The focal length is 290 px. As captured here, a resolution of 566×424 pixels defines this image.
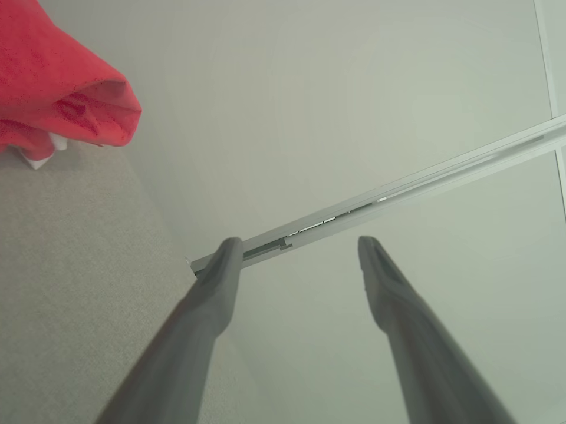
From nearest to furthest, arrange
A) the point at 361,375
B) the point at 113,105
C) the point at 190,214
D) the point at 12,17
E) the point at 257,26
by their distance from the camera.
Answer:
the point at 12,17, the point at 113,105, the point at 257,26, the point at 190,214, the point at 361,375

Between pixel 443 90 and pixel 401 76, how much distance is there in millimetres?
108

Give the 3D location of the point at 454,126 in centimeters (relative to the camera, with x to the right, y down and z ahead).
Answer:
(41.0, -20.7, 67.0)

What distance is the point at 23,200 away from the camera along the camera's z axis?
222 millimetres

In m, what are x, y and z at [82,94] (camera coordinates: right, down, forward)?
(-0.147, -0.086, 0.221)

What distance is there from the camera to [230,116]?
0.670 metres

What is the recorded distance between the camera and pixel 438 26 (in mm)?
620

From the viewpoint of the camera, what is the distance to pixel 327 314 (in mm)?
794

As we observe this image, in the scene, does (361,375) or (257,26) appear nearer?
(257,26)

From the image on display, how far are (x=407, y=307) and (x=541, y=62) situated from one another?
2.931 ft

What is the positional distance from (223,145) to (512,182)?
2.436 ft

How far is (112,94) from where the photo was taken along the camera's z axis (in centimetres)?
22.7

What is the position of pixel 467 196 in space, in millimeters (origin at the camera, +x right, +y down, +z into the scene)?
(481, -41, 719)

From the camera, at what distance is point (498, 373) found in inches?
32.84

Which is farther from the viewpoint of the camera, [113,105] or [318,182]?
[318,182]

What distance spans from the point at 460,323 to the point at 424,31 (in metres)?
0.779

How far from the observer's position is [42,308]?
0.200 meters

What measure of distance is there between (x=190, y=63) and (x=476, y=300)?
37.89 inches

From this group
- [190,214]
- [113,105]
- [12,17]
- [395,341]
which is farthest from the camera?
[190,214]

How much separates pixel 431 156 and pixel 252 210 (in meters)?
0.459

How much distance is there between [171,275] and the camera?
38.8 cm

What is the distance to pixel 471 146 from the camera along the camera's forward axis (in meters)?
0.681

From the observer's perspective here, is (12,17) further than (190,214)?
No
